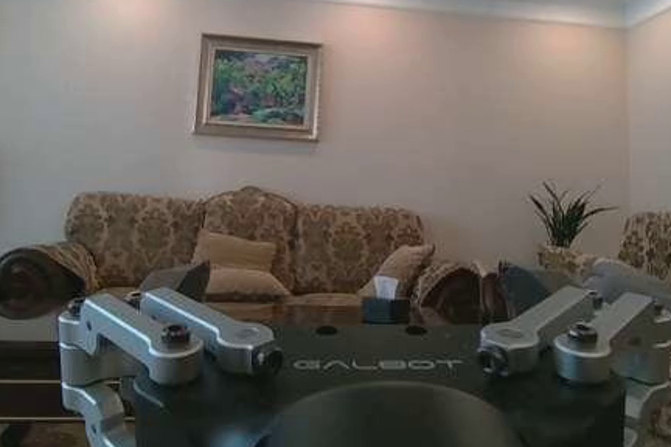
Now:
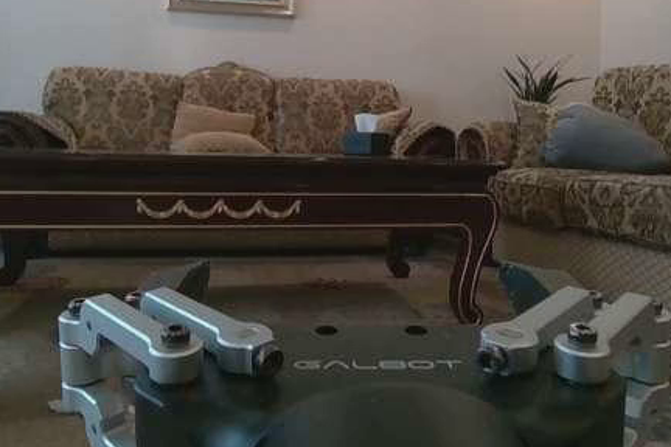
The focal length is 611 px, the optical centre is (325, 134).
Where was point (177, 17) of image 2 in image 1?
[203, 141]
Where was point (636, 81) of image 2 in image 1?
[668, 231]
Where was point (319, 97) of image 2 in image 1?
[341, 226]
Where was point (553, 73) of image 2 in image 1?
[581, 202]
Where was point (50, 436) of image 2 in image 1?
out of view
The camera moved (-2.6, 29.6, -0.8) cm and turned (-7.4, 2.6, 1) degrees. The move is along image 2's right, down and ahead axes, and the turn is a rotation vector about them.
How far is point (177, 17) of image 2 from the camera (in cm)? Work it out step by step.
In image 1: (203, 141)
Lens distortion: small
With the camera's turn undone = (203, 141) rotated by (7.4, -2.6, -1) degrees = (172, 64)
Parallax in y = 64 - 17 = 47 px
Pixels from centre = 64 - 134 = -70 px
Depth = (focal length * move down - pixels from centre * move ahead) / parallax = (611 * 29.6 - (-70) * (-0.8)) / 47 = (18085.6 - 56) / 47 = 18029.6 / 47 = 383.6 cm
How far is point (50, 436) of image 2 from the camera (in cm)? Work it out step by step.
In image 1: out of view, so can't triangulate
Estimated depth: about 111.3 cm
